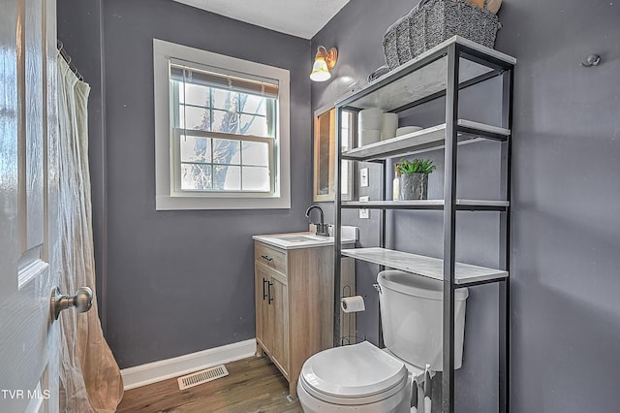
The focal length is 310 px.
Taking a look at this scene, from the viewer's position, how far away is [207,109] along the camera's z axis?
228cm

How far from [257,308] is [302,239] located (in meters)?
0.62

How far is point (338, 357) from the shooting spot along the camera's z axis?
1.43 m

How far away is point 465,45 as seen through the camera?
3.56 ft

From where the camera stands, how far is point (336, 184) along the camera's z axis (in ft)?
5.94

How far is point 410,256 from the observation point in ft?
5.22

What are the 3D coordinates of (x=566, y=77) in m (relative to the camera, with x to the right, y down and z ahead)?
(0.85, -0.43, 1.05)

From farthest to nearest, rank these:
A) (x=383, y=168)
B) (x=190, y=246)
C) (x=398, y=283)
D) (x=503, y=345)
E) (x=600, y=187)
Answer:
(x=190, y=246) → (x=383, y=168) → (x=398, y=283) → (x=503, y=345) → (x=600, y=187)

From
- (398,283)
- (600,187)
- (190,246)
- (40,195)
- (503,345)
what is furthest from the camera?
(190,246)

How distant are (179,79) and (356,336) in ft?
6.91

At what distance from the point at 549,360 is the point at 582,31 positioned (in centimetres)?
110

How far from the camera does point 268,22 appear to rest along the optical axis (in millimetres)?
2346

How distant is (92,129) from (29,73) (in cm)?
157

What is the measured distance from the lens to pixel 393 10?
1.78 metres

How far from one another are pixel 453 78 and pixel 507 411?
1265 millimetres

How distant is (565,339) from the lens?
3.48ft

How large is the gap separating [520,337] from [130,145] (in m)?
2.28

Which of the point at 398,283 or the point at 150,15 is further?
the point at 150,15

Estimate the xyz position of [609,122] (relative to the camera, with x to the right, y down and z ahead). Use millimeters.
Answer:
(899, -251, 943)

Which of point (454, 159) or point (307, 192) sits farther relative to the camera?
point (307, 192)

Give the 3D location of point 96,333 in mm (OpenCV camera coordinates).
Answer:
(-1151, 686, 1693)

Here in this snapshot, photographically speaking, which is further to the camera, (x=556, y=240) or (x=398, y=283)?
(x=398, y=283)

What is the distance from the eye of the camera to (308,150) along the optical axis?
2590 millimetres
